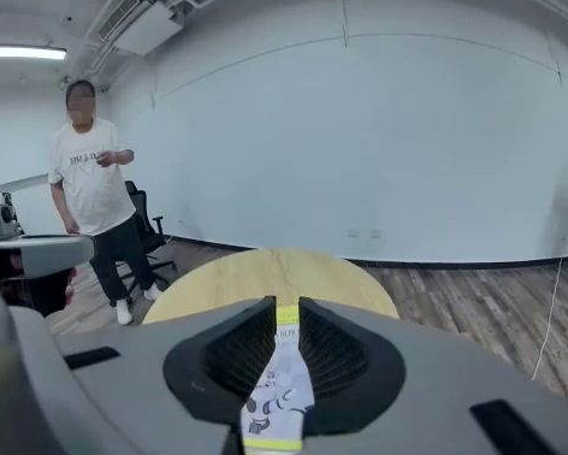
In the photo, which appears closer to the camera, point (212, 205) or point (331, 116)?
point (331, 116)

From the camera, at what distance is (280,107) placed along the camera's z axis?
149.7 cm

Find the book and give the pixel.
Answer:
(279, 395)

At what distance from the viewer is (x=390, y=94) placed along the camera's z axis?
3.752ft

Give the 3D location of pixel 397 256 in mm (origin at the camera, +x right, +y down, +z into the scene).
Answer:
(1105, 304, 1612)

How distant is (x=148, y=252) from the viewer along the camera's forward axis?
145.7cm

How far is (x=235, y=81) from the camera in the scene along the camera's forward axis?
1533 millimetres

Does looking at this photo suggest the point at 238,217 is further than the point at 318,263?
Yes

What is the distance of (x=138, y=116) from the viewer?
2.150 meters

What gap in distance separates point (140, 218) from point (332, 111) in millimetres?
2260

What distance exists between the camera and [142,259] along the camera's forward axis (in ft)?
4.088

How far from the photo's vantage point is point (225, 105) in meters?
1.665

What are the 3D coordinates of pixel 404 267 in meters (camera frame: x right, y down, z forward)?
(1.203, 0.422, 1.623)

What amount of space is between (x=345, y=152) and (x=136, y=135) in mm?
3190

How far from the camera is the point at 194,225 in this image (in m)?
2.402

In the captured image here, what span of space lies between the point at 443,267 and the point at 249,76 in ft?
9.034

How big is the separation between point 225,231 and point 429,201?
2211 millimetres

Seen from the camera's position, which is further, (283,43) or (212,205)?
(212,205)
